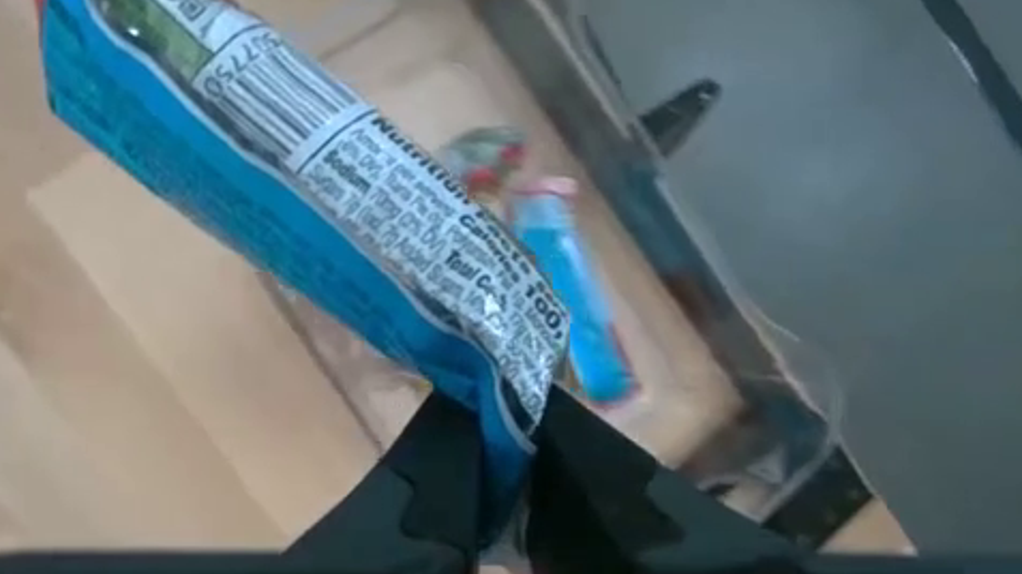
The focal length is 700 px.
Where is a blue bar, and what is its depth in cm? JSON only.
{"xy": [301, 183], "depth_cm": 9.1}
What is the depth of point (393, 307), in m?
0.09
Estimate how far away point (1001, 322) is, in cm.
145.5
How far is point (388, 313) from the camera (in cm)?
9.2
